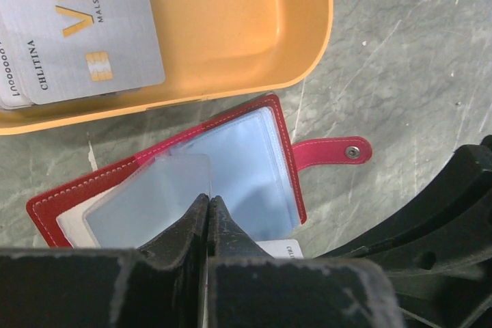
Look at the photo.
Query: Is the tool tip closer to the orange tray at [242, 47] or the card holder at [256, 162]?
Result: the card holder
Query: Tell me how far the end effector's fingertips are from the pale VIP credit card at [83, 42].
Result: 0.089 m
